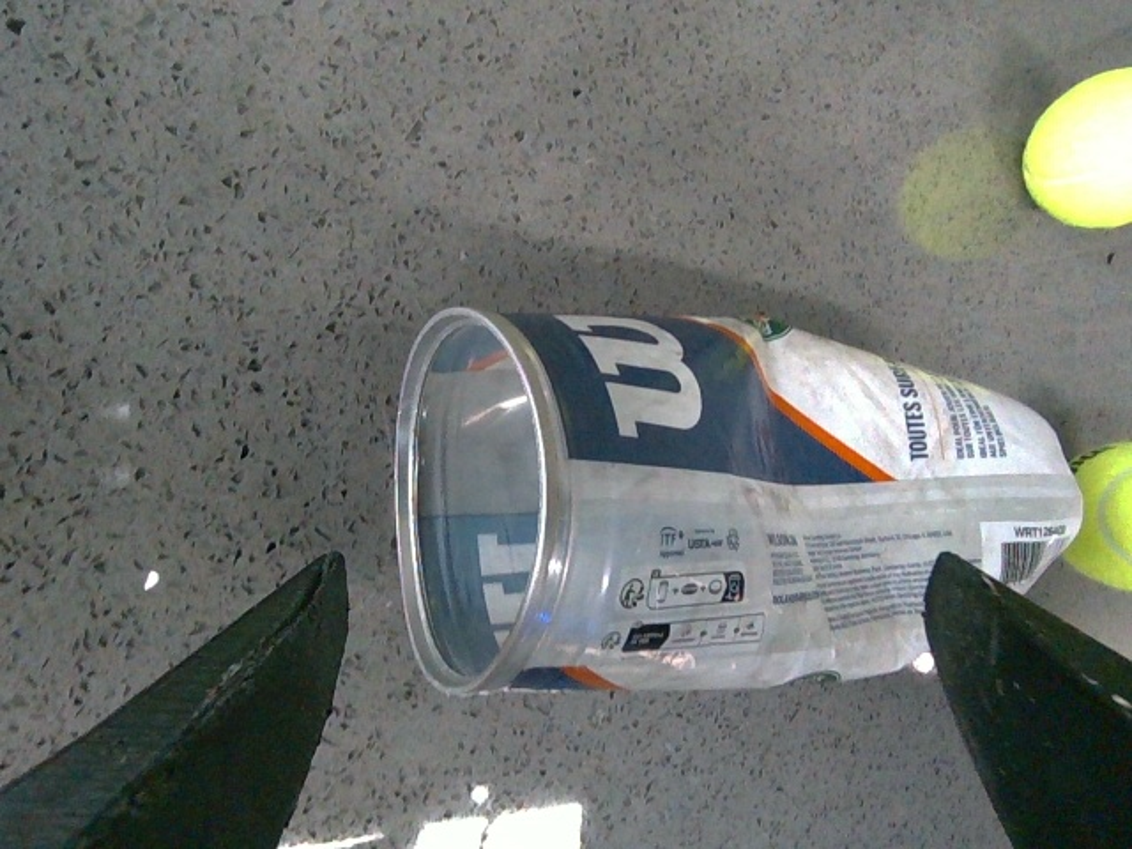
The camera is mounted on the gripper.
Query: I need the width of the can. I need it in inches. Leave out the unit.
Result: 3.4
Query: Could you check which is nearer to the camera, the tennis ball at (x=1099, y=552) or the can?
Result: can
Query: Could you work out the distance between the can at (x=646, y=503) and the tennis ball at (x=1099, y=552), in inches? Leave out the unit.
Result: 11.9
